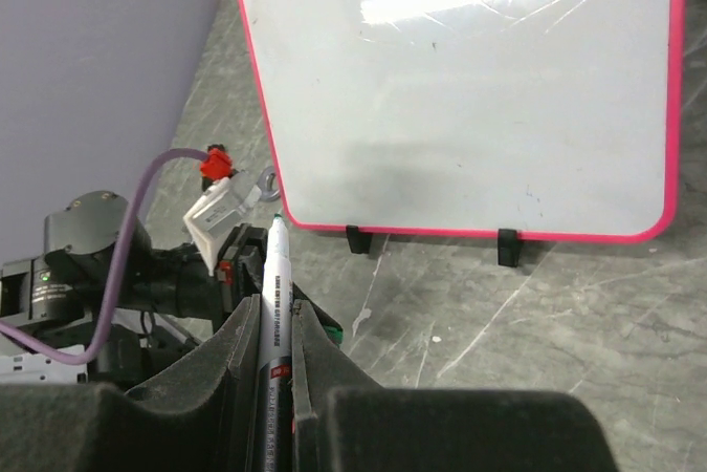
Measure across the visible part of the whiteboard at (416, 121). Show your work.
True size ≈ 34.6 cm
Opposite edges: (266, 121), (679, 121)
Apparent size = 679 - 266 = 413 px
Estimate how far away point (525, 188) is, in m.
0.33
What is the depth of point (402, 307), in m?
0.43
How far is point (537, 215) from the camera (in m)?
0.33
